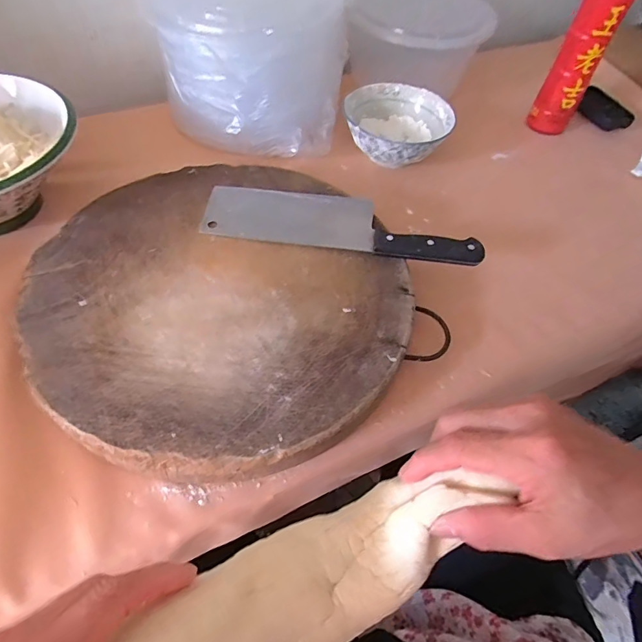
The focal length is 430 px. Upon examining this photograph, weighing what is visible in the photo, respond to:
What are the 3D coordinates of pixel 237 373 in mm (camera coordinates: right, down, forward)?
(-69, 43, 360)

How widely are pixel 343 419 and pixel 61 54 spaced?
25.73 inches

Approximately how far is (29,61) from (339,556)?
2.414ft

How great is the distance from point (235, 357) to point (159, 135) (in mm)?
415

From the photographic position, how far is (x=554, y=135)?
0.657 m

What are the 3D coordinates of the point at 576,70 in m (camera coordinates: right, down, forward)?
(0.364, -0.358, 0.612)

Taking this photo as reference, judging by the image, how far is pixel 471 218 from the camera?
1.755ft

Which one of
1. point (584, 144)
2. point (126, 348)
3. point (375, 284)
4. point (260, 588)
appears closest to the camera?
point (260, 588)

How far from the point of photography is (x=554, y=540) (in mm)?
205

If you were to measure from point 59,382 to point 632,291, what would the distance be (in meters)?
0.815

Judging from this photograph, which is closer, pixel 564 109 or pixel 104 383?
pixel 104 383

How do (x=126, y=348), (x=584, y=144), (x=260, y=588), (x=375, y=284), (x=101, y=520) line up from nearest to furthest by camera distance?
(x=260, y=588) < (x=101, y=520) < (x=126, y=348) < (x=375, y=284) < (x=584, y=144)

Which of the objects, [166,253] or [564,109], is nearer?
[166,253]

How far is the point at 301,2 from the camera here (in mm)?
518

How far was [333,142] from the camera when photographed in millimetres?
610

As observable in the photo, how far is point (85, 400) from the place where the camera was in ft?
1.098

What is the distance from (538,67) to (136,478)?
770 mm

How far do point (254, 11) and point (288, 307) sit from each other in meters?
0.377

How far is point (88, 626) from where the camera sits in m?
0.169

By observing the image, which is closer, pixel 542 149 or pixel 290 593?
pixel 290 593

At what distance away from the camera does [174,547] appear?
321 mm

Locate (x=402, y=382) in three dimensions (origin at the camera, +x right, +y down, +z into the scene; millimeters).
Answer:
(76, 57, 400)

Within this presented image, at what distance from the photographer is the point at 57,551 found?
1.018 ft
